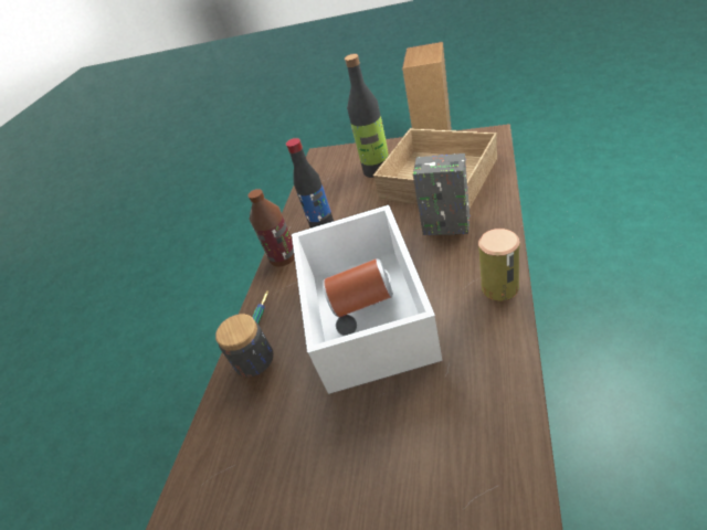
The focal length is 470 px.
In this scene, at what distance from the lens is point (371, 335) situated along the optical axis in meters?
0.715

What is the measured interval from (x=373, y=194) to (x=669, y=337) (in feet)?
3.622

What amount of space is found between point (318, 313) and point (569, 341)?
106.1 centimetres

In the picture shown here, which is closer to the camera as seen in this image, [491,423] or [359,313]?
[491,423]

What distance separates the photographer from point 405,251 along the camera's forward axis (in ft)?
2.712

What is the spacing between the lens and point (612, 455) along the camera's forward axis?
1.305m

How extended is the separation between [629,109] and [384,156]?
1.955m

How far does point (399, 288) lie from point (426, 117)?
1624mm

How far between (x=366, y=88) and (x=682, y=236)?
4.737ft

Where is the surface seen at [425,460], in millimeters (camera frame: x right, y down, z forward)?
(104, 282, 677)

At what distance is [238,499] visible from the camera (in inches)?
27.54

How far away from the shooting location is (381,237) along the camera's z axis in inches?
38.25

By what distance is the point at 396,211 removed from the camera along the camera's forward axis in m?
1.112

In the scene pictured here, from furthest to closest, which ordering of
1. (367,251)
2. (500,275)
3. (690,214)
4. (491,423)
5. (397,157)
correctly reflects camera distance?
(690,214) → (397,157) → (367,251) → (500,275) → (491,423)

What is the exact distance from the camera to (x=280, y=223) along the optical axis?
1.001 meters

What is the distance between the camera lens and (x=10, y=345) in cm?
225.9

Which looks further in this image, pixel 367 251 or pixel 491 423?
pixel 367 251

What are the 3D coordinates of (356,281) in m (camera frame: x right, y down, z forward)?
(0.005, 0.028, 0.809)

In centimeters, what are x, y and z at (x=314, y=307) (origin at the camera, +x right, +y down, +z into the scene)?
(-7.2, 7.8, 86.5)

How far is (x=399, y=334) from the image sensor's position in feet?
2.379

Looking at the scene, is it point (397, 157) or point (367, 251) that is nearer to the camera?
point (367, 251)

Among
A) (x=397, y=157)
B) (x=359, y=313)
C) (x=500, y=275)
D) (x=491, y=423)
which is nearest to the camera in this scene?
(x=491, y=423)

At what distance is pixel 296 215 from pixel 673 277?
4.533ft
